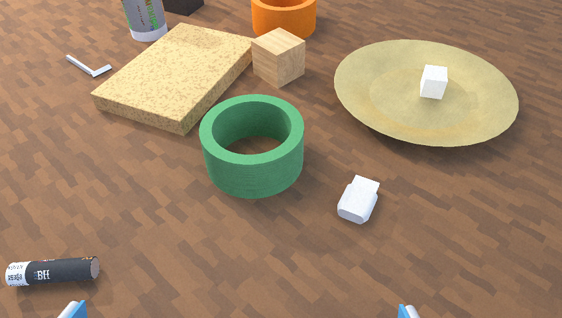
<question>What's farther from the viewpoint: the box at [175, 77] or the battery at [52, 271]? Answer in a sentence.</question>
<answer>Depth comparison of the box at [175, 77] and the battery at [52, 271]: the farther is the box.</answer>
<question>I'd like to know which is nearer the camera: the hex key at [89, 70] or the plug at [358, 200]. Answer in a sentence.</question>
<answer>From the camera's viewpoint, the closer of the hex key at [89, 70] and the plug at [358, 200] is the plug.</answer>
<question>distance from camera to the plate at [415, 118]? A rough figure will do. Answer in a sentence.</question>
<answer>The camera sees the plate at [415, 118] at a depth of 44cm.</answer>
<question>Report the depth value at the block at [278, 57]. A rough figure will do. Answer in a sentence.</question>
<answer>The distance between the lens and the block at [278, 57] is 46cm.</answer>
<question>How far is the hex key at [89, 70] to the spot at [129, 230]? A rough figure will do. Answer in a sentence.</question>
<answer>A string stretched from the hex key at [89, 70] to the spot at [129, 230] would measure 27cm.</answer>
<question>How far away does the spot at [185, 80] sit from the point where this was shot? A rough figure will do. Answer in a sentence.</question>
<answer>The spot at [185, 80] sits 47cm from the camera.</answer>
<question>Is the spot at [161, 59] or is the spot at [59, 154] the farther one from the camera? Answer in a sentence.</question>
<answer>Depth comparison of the spot at [161, 59] and the spot at [59, 154]: the farther is the spot at [161, 59].</answer>
<question>The spot at [201, 82] or the spot at [129, 230]: which one is nearer the camera? Answer in a sentence.</question>
<answer>Of the spot at [201, 82] and the spot at [129, 230], the one in front from the camera's view is the spot at [129, 230].</answer>
